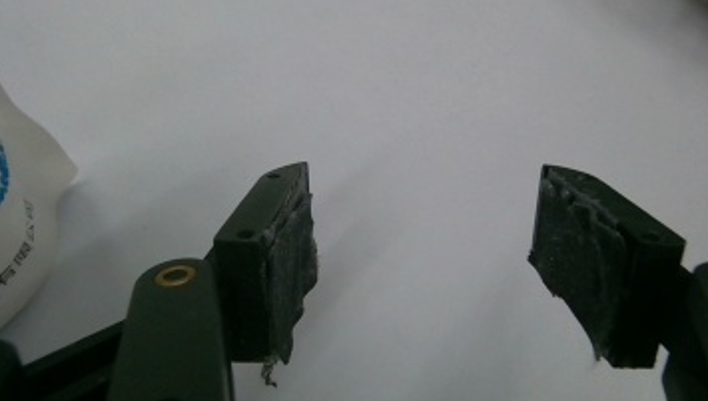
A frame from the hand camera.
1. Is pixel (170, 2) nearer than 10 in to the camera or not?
yep
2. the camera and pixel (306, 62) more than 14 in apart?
nope
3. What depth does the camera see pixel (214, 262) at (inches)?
It's 2.9 in away.
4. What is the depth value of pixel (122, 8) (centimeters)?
The depth is 16.8 cm.
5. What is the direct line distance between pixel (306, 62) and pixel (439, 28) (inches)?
About 3.0 in apart.
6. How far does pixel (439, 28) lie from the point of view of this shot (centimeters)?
21.3 cm, roughly.
